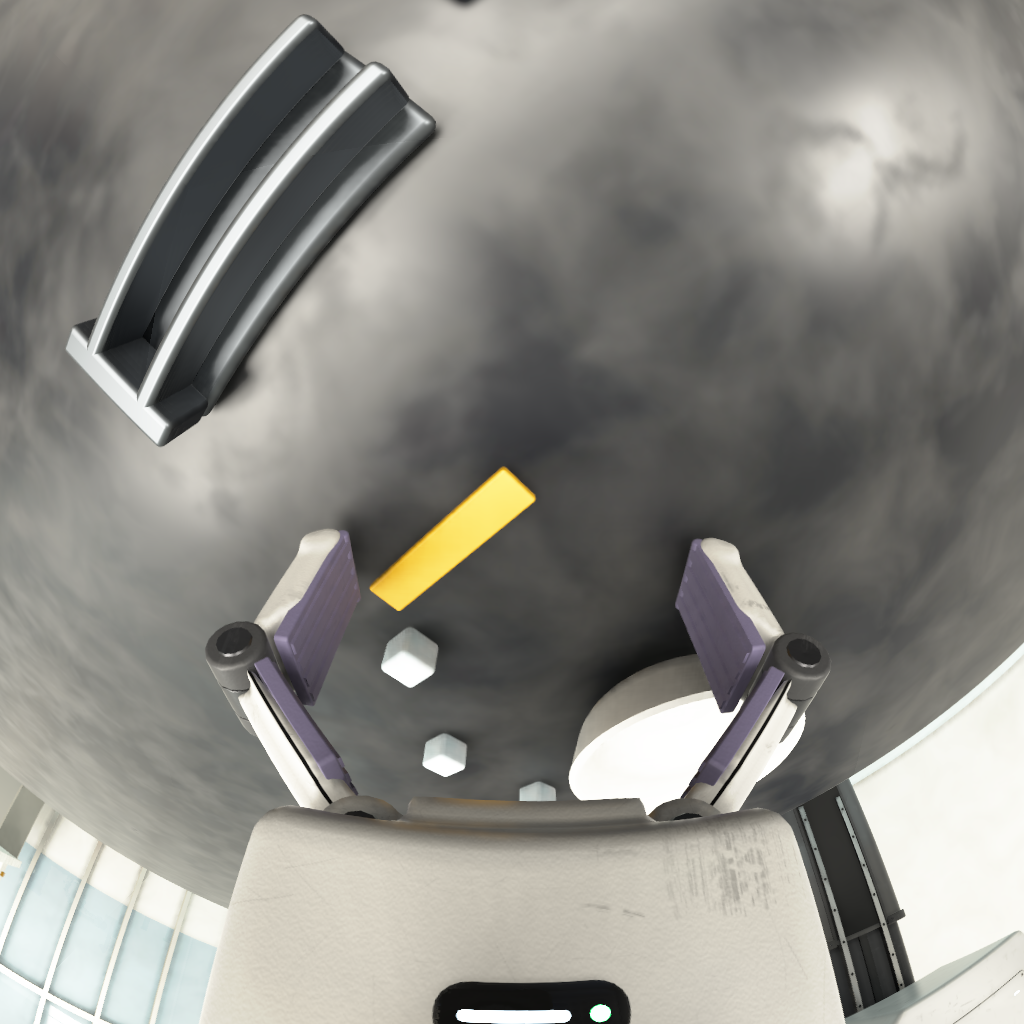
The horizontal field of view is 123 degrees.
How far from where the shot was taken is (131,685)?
7.50 inches

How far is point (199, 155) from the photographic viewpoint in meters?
0.063

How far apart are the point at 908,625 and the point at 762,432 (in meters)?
0.140

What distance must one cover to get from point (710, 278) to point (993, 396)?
0.422 feet

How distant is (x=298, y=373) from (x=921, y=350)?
183 millimetres

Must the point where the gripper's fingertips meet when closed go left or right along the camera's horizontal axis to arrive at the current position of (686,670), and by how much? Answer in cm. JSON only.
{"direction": "right", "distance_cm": 5.2}

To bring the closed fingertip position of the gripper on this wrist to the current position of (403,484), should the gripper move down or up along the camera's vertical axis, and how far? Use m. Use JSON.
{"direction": "up", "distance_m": 0.024}

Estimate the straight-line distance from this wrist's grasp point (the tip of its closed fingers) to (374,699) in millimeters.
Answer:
94

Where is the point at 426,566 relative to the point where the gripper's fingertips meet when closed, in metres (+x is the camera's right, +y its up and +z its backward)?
(-0.028, 0.000, -0.005)

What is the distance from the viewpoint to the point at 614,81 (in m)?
0.077

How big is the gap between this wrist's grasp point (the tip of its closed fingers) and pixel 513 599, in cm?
1.9

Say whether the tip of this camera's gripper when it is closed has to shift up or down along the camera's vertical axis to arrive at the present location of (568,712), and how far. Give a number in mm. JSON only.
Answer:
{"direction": "down", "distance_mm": 64}

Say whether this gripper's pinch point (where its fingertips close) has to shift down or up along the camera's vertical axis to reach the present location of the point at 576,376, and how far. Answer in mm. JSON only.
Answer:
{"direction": "up", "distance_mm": 50}

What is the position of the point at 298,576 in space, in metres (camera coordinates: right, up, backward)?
(-0.052, -0.016, -0.108)

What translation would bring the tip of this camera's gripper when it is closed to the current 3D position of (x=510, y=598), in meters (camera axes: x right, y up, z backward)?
(-0.003, -0.011, -0.014)

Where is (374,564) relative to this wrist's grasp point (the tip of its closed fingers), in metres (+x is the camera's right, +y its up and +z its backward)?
(-0.045, 0.000, -0.008)

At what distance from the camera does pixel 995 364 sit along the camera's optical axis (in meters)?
0.102

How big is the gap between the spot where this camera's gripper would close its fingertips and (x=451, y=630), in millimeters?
39

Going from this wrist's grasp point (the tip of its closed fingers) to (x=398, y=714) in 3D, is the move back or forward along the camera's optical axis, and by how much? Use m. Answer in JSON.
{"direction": "forward", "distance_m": 0.048}

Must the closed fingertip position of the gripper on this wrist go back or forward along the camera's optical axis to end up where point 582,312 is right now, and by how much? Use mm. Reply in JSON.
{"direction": "back", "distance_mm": 29}
